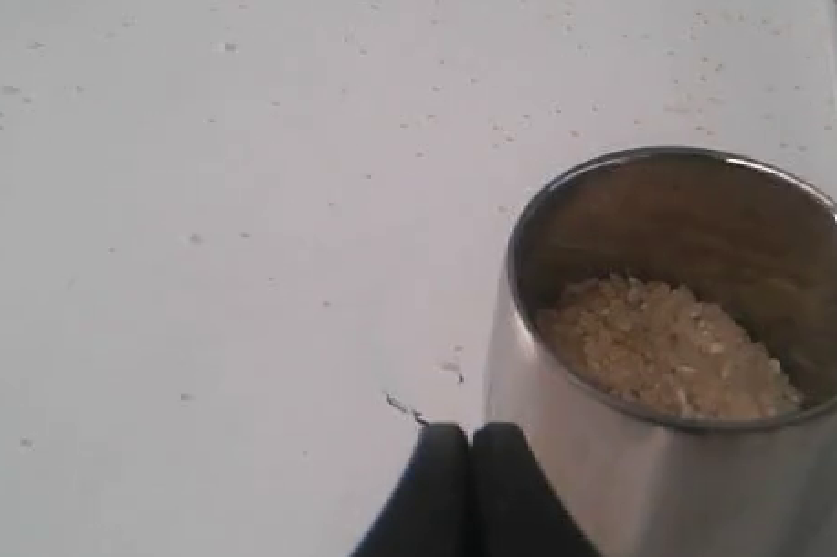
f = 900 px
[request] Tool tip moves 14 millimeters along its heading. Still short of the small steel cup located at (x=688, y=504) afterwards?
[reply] yes
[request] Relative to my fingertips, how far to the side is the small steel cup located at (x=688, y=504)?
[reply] right: 3.6 centimeters
